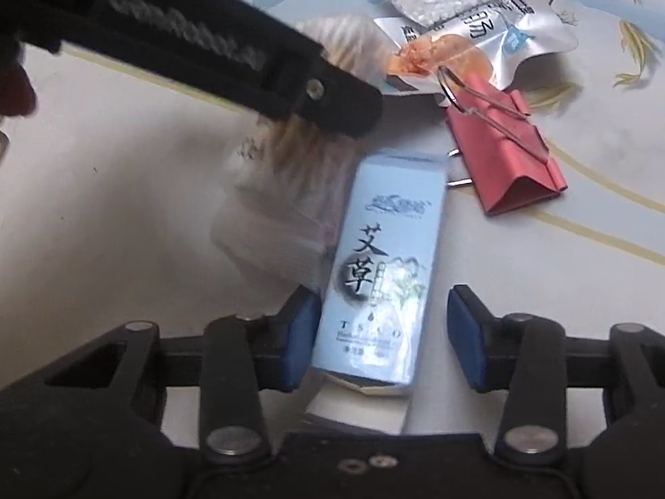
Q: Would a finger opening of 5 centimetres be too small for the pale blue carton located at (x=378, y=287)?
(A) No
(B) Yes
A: (A) No
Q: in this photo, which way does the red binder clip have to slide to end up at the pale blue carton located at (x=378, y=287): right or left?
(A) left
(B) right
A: (A) left
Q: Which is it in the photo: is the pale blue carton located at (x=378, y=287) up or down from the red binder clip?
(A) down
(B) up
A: (A) down
